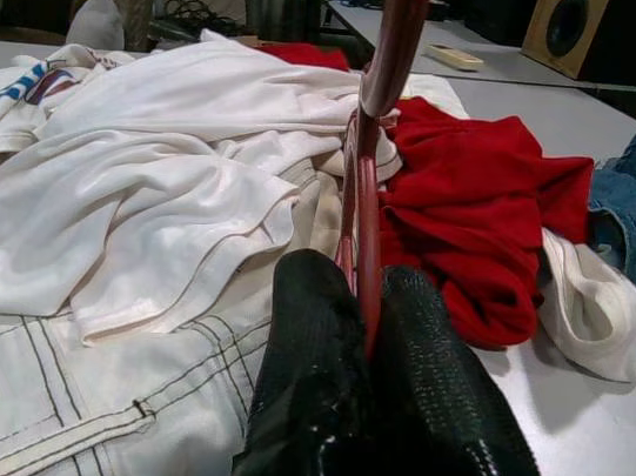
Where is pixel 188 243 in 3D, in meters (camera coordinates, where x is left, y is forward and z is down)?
(0.062, 0.229, 0.003)

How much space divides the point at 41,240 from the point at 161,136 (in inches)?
3.16

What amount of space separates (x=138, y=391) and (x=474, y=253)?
19.9cm

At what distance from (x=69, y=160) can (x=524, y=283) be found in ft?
0.84

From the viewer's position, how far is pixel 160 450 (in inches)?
6.40

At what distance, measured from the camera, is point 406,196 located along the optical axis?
1.031 ft

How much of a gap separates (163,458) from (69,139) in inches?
7.24

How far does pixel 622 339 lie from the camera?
242 millimetres

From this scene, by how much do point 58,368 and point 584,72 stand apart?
91.7cm

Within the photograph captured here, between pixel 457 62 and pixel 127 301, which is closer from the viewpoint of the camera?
pixel 127 301

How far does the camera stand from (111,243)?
0.24 meters

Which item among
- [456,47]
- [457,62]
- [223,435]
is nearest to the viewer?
[223,435]

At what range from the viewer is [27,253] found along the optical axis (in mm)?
243

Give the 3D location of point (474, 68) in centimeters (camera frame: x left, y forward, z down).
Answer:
(-26.5, 81.1, -28.7)

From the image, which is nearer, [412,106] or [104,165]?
[104,165]

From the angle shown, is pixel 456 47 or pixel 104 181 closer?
pixel 104 181

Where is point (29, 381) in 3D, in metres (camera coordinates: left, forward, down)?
(0.114, 0.189, 0.057)

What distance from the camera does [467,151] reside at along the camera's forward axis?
0.31m

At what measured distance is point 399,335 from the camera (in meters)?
0.07

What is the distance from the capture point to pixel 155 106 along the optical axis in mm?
285

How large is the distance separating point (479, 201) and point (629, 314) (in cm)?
10.3

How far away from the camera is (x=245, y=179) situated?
0.25 meters

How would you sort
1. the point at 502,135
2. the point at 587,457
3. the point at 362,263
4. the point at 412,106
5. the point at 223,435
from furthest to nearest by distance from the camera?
the point at 412,106, the point at 502,135, the point at 587,457, the point at 223,435, the point at 362,263
